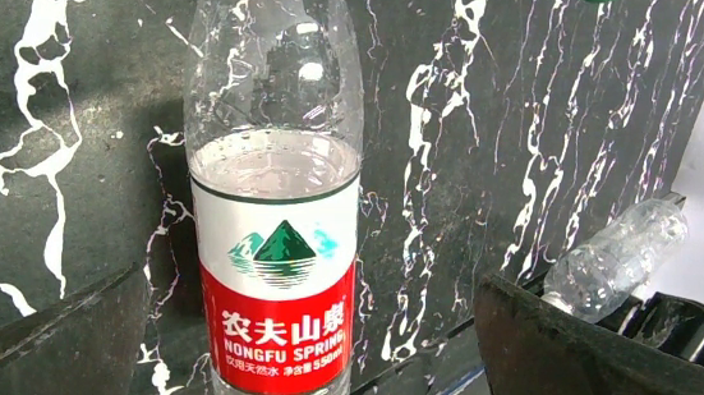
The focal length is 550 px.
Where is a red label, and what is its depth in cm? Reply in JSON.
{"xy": [281, 340], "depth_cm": 20.5}
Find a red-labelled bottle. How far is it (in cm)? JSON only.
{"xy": [274, 74], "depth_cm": 16.6}
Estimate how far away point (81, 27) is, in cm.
17.4
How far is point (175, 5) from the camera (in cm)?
19.1
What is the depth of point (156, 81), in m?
0.197
